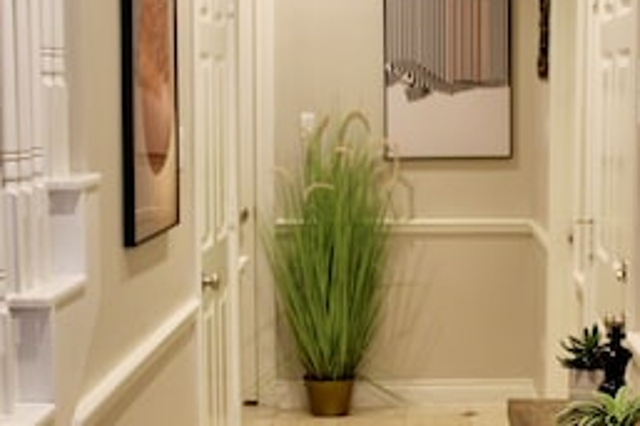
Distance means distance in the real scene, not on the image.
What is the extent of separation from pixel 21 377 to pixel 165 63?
1.60m

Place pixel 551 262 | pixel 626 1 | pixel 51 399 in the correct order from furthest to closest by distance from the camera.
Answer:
pixel 551 262 > pixel 626 1 > pixel 51 399

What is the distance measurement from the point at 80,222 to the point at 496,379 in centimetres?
457

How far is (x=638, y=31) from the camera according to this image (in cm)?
353

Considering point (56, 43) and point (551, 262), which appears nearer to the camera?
point (56, 43)

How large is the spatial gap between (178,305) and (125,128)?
803 millimetres

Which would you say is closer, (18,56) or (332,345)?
(18,56)

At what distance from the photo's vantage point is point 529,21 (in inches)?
264

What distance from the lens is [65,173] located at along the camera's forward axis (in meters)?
2.70

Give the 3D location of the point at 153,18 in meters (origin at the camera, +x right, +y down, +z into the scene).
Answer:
(-0.42, -0.49, 3.65)

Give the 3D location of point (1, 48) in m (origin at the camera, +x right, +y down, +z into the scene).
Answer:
(-0.51, -0.26, 2.37)

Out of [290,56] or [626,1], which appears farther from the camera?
[290,56]

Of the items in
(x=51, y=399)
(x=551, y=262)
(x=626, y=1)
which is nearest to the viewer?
(x=51, y=399)

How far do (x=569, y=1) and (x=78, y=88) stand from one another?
3439 mm

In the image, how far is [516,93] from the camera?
22.2 ft

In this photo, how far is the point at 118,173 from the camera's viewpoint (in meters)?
3.29

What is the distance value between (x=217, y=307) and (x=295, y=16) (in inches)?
90.9

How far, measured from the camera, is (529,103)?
673cm

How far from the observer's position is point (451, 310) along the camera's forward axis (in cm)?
690

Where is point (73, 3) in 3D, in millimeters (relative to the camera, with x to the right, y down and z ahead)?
(-471, -401, 2802)

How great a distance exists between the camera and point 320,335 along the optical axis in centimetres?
659

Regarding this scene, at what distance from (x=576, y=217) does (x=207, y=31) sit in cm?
149

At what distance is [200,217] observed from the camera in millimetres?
4526
